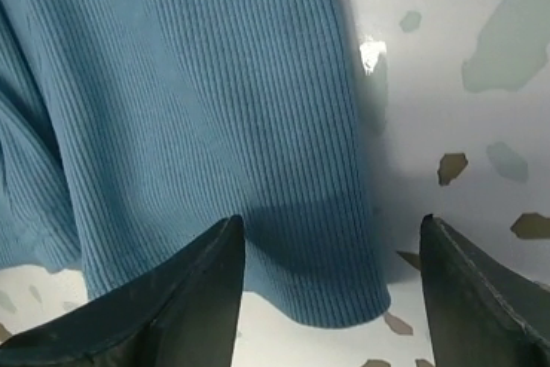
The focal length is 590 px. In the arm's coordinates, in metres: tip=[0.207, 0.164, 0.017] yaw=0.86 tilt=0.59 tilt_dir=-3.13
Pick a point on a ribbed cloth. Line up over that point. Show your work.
Ribbed cloth: pixel (98, 52)
Going straight down, the gripper lands at: (331, 232)
Error right in the image ≈ -0.070 m
Error up in the image ≈ 0.039 m
Image right, in the arm's axes = (cos(yaw), sin(yaw)) = (cos(0.86), sin(0.86)) = (0.652, 0.758)
Image up, in the arm's axes = (-sin(yaw), cos(yaw)) = (-0.758, 0.652)
Move = error right * image right + error up * image up = -0.070 * (0.652, 0.758) + 0.039 * (-0.758, 0.652) = (-0.075, -0.028) m
Target = tip + move = (0.207, 0.164) + (-0.075, -0.028) = (0.132, 0.136) m
Length of the move = sqrt((-0.075)^2 + (-0.028)^2) = 0.080 m
Already lined up (within 0.02 m)? 0.080 >= 0.02, so no
